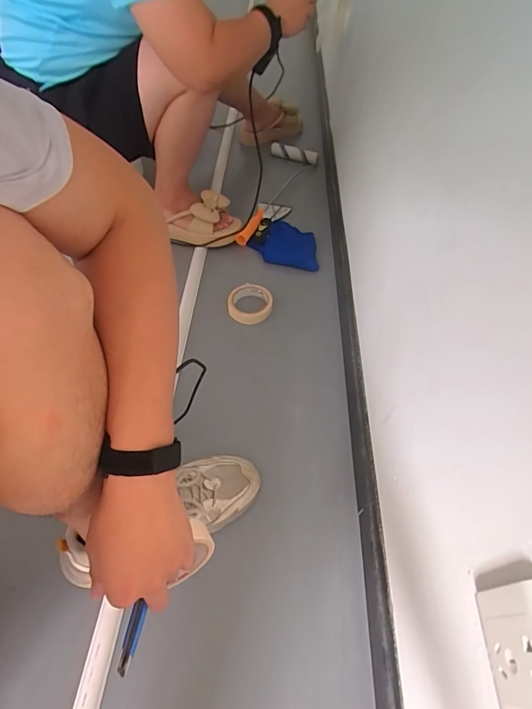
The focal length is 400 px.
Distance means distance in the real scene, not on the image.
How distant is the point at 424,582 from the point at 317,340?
0.61 m

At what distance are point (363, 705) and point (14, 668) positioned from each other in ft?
1.46

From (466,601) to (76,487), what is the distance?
0.42 metres

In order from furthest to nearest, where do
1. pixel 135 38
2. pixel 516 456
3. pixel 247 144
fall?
pixel 247 144, pixel 135 38, pixel 516 456

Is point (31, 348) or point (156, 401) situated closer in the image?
point (31, 348)

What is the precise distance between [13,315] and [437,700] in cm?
54.5

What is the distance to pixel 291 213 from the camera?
1139 millimetres

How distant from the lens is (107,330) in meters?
0.33

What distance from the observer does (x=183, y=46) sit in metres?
0.65

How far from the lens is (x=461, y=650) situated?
0.43 m

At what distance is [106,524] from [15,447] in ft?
0.43

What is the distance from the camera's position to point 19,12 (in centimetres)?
70.1

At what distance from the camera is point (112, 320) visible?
1.061ft

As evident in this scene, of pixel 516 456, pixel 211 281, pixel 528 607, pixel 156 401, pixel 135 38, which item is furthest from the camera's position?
pixel 211 281

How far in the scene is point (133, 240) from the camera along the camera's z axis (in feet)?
1.02

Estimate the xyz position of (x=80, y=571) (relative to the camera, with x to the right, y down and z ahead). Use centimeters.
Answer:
(-24.9, 29.1, 54.1)

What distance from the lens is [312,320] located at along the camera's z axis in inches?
39.66

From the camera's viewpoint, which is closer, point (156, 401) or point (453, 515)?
point (156, 401)

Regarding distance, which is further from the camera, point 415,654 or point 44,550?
point 44,550

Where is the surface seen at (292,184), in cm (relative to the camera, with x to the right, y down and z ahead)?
(7.5, -48.6, 115.5)

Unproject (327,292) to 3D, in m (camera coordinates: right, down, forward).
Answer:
(0.149, -0.151, 0.974)

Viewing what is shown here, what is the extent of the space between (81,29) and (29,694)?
99.7cm

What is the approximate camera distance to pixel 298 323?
1021 millimetres
